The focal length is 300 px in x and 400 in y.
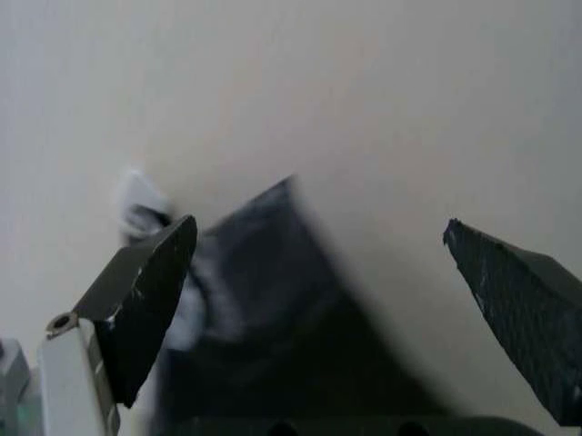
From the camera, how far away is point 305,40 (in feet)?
0.85

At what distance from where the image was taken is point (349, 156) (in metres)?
0.28

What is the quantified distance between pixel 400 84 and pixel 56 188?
0.39m

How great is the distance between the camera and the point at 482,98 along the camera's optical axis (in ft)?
0.80

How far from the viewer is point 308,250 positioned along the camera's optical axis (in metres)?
0.30

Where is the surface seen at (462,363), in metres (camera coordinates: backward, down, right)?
(-0.301, 0.112, 0.180)

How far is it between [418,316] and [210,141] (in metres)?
0.25

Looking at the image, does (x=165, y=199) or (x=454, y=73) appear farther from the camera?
(x=165, y=199)

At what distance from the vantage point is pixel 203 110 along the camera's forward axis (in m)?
0.29

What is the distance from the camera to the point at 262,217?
0.998 feet

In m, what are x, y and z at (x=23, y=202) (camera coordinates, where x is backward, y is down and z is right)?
(-0.359, -0.016, -0.326)

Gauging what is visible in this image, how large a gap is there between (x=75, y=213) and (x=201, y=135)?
0.18m

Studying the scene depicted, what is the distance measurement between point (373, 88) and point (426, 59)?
0.05 m

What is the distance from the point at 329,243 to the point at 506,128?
170 millimetres

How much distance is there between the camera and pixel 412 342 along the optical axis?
12.06 inches

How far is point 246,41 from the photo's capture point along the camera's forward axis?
27.0 cm

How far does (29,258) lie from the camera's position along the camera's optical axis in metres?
0.38

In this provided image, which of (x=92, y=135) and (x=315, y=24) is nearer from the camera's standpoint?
(x=315, y=24)

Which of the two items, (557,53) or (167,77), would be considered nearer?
(557,53)

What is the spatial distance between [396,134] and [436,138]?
0.112ft

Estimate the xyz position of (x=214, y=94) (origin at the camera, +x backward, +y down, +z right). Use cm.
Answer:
(-28.7, -9.1, -7.2)
